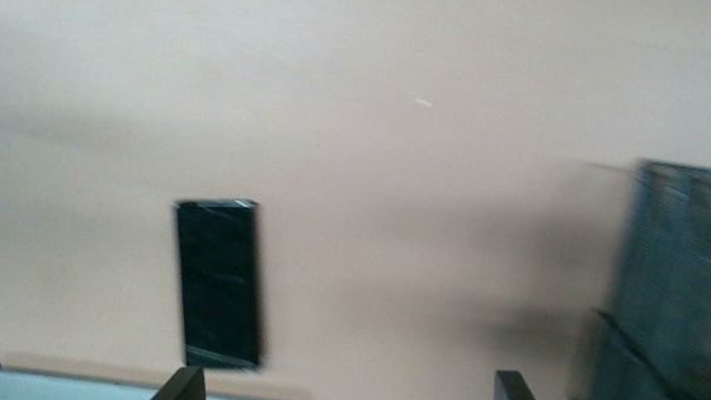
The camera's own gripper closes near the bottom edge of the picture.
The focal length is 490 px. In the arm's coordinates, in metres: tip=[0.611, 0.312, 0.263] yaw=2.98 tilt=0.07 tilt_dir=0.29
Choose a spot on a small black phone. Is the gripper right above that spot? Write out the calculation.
Small black phone: at (219, 245)
Where the gripper would land: (390, 227)
Offset right in the picture ≈ -0.152 m
Offset up in the picture ≈ -0.015 m
Picture right, in the arm's axes = (cos(yaw), sin(yaw)) = (cos(2.98), sin(2.98)) = (-0.987, 0.161)
Picture up, in the arm's axes = (-sin(yaw), cos(yaw)) = (-0.161, -0.987)
Move = offset right × picture right + offset up × picture up = -0.152 × (-0.987, 0.161) + (-0.015) × (-0.161, -0.987) = (0.152, -0.010) m
Target = tip + move = (0.611, 0.312) + (0.152, -0.010) = (0.763, 0.302) m
Length of the move = √(0.152² + (-0.010)²) = 0.152 m
Lined up (within 0.02 m)? 0.152 ≥ 0.02, so no
